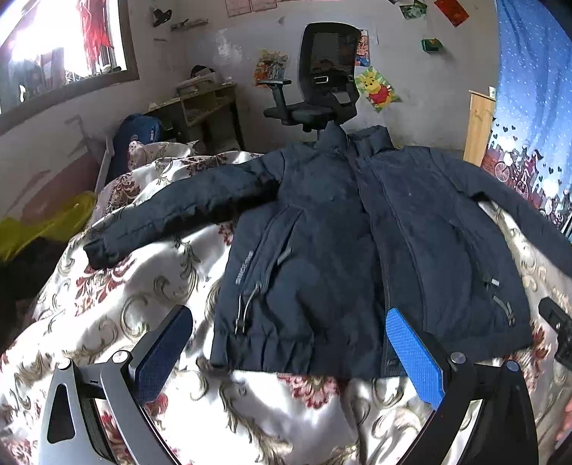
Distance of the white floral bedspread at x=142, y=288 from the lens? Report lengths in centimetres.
Roughly 25.8 cm.
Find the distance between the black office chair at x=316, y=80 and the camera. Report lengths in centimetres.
It's roughly 96.8 cm from the lens.
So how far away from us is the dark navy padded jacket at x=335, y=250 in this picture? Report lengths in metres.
Its depth is about 0.294 m.
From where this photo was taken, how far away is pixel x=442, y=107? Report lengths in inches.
The depth is 63.9 in.
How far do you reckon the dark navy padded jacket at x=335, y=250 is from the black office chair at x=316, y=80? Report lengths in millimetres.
It comes to 1036 mm.
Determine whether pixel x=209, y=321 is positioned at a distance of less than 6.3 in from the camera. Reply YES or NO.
NO.
